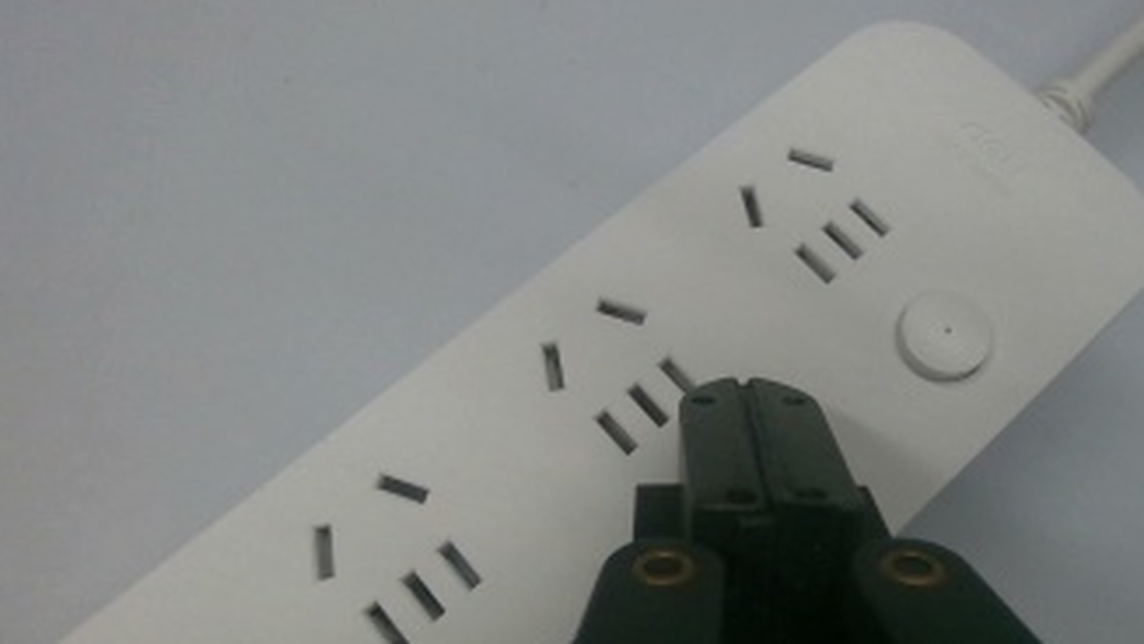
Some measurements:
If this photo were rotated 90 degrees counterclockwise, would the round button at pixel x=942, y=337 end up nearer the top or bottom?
Top.

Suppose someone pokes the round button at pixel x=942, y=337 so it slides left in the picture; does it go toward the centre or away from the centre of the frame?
Toward the centre.

